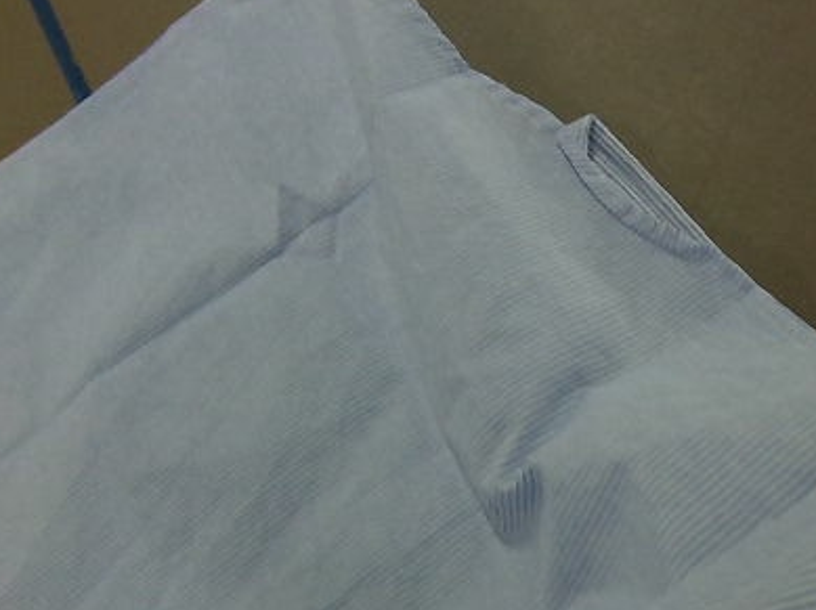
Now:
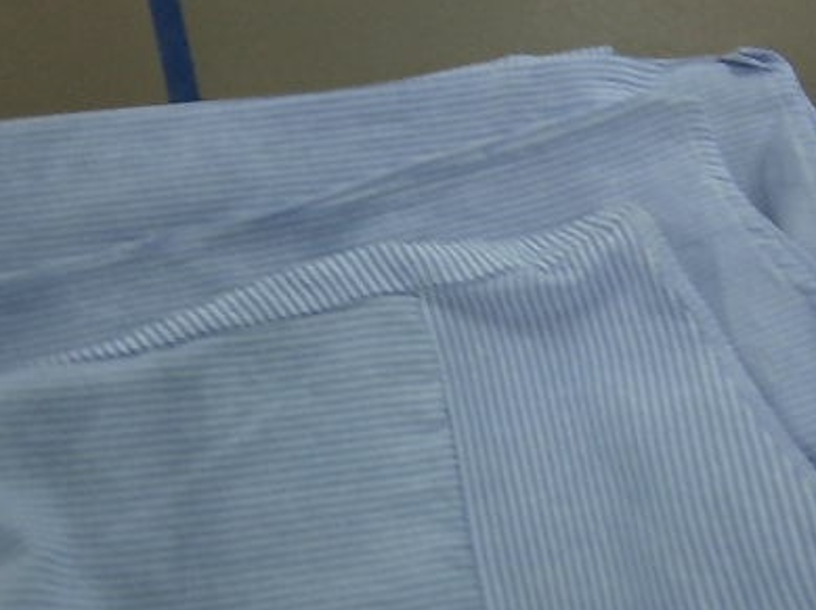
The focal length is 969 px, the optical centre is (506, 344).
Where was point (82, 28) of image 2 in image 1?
out of view
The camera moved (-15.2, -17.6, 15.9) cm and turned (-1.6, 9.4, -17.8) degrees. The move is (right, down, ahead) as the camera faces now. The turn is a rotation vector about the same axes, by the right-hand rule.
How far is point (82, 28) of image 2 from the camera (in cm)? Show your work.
Same point in image 1: out of view, so can't triangulate
Depth ≈ 31.9 cm
